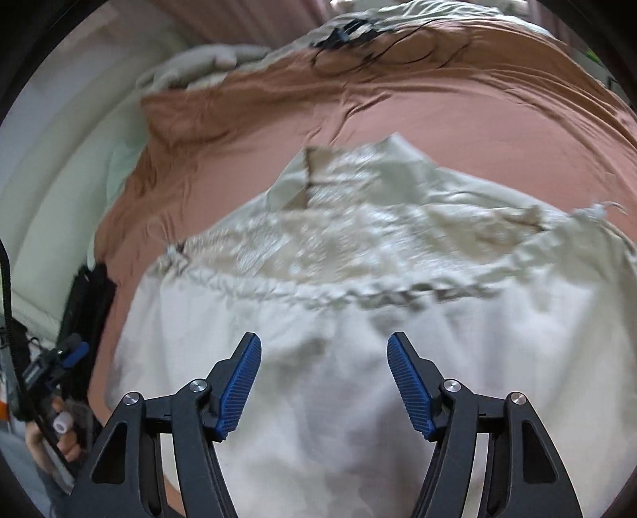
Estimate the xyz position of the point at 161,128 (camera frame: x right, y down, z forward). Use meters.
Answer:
(-0.574, -0.529, 0.618)

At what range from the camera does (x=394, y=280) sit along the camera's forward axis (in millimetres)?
196

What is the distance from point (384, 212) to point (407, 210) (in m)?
0.02

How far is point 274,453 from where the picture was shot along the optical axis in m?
0.16

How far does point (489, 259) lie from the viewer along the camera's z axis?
0.540ft

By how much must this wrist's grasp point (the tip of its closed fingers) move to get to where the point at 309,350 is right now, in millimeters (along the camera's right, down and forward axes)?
(-11, 26, 70)

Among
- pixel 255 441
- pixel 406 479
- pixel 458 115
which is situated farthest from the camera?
pixel 458 115

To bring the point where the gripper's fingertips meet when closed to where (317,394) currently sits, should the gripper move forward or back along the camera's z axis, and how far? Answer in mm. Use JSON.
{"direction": "forward", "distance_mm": 45}

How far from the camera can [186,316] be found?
0.28 meters

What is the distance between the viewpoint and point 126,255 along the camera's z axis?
53.2 centimetres

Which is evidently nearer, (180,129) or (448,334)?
(448,334)

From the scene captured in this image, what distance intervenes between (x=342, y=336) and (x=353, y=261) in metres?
0.07

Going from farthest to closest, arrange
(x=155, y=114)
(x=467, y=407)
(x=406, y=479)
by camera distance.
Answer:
(x=155, y=114) > (x=406, y=479) > (x=467, y=407)

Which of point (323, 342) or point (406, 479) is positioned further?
point (323, 342)

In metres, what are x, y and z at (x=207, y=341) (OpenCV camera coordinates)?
(-0.128, 0.073, 0.246)

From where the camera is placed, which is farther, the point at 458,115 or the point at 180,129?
the point at 180,129

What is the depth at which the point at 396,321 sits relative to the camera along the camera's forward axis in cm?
17.9

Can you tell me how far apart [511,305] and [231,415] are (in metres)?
0.19

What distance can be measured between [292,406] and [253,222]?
235 mm

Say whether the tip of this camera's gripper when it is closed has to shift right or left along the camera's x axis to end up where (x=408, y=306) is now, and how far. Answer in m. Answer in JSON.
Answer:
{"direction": "right", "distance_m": 0.066}

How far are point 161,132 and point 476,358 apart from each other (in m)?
1.01

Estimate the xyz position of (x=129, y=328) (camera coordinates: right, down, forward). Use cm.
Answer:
(-32.9, 9.1, 31.8)

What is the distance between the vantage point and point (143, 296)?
34.3 centimetres

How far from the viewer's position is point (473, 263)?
17.0 cm

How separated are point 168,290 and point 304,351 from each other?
267 millimetres

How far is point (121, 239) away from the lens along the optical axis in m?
0.60

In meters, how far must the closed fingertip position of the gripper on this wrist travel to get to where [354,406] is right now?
0.07
